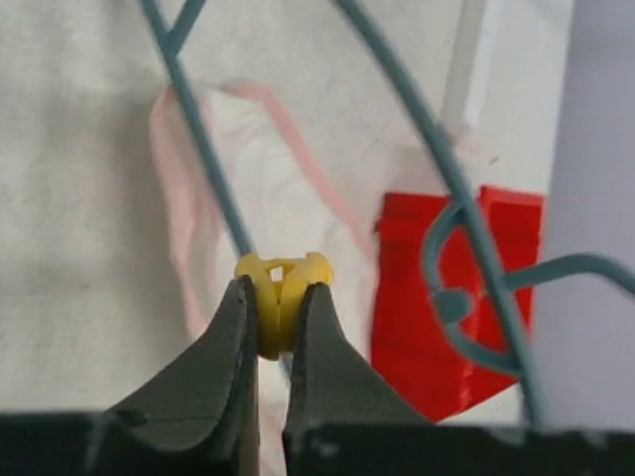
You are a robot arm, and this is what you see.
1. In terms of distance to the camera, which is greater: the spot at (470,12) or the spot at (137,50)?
the spot at (470,12)
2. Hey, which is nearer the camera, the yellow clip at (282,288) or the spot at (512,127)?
the yellow clip at (282,288)
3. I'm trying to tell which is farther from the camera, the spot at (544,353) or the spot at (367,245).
the spot at (544,353)
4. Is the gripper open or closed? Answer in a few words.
Closed, on a small object
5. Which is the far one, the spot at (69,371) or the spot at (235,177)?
the spot at (235,177)
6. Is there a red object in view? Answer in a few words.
Yes, there is.
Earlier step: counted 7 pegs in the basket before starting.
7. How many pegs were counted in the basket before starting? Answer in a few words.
7 pegs
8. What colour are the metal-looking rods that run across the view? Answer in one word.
Teal
